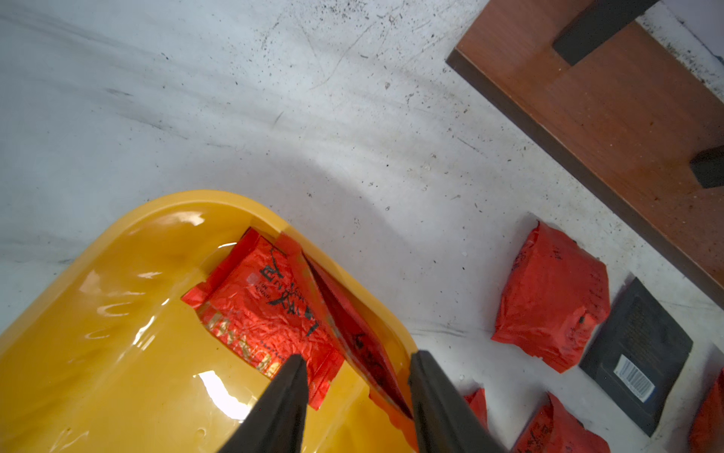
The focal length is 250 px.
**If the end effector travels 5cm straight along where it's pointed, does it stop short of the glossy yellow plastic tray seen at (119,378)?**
no

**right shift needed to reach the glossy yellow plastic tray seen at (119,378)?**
no

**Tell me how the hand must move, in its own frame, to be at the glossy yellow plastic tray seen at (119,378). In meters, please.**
left: 0.142m / down: 0.057m / forward: 0.031m

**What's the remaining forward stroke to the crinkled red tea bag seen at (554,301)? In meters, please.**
around 0.070m

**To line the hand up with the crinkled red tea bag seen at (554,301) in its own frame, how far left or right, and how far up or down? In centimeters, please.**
right: 13.3cm / down: 3.5cm

